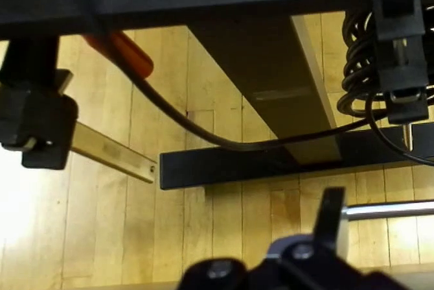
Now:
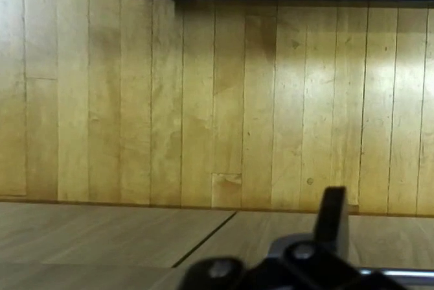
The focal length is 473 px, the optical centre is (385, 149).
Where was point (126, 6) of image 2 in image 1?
[160, 198]
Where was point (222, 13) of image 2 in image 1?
[248, 193]
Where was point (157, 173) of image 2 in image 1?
out of view
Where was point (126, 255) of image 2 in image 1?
out of view
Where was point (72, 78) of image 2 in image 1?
[107, 273]
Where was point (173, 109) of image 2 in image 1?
out of view
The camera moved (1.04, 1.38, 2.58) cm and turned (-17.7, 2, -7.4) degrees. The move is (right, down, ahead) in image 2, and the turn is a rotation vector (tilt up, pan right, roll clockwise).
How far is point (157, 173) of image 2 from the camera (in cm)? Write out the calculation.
In image 1: out of view, so can't triangulate
Depth by eye ≈ 91.7 cm
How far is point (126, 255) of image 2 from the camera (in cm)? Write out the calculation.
In image 1: out of view, so can't triangulate
Depth by eye ≈ 57.1 cm
